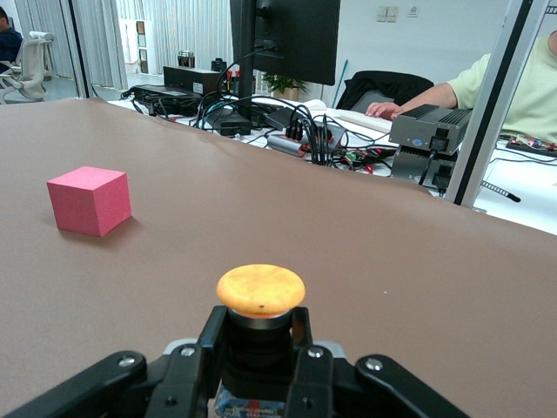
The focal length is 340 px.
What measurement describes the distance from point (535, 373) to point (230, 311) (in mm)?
262

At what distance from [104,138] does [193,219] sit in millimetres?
442

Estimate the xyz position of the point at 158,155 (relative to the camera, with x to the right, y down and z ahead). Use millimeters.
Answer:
(-239, -112, 658)

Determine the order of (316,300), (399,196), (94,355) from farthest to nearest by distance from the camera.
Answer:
(399,196) > (316,300) > (94,355)

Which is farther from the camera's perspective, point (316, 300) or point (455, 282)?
point (455, 282)

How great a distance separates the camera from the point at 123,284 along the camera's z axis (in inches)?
12.46

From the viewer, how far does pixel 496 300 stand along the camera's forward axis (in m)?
0.338

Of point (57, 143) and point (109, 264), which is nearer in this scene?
point (109, 264)

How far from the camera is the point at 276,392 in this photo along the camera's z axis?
0.144 metres

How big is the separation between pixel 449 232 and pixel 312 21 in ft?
2.040

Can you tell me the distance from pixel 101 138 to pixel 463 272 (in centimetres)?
73.6

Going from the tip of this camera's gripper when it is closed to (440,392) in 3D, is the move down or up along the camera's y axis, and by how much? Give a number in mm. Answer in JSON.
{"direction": "down", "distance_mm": 66}

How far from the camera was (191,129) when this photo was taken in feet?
2.816

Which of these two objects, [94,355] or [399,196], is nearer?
[94,355]

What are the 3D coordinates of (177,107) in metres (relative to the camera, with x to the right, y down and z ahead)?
(-0.316, -0.320, 1.022)

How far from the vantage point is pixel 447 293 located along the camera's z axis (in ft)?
1.126

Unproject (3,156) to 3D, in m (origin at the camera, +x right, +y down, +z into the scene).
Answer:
(-0.492, -0.100, 0.592)

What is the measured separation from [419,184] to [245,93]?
0.618 metres

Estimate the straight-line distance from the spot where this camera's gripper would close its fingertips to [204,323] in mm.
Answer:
133

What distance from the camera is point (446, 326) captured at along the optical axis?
0.987ft

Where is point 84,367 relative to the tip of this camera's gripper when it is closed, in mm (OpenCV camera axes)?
(-128, 47, 72)

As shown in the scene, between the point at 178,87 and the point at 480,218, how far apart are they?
102.5 cm

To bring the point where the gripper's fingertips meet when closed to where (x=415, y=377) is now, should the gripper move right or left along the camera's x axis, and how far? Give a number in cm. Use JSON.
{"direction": "right", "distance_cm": 5.2}

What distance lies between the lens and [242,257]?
373 millimetres

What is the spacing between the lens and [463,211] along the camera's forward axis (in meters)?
0.491

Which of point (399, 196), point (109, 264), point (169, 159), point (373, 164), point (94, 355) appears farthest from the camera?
point (373, 164)

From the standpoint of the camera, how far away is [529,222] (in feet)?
1.764
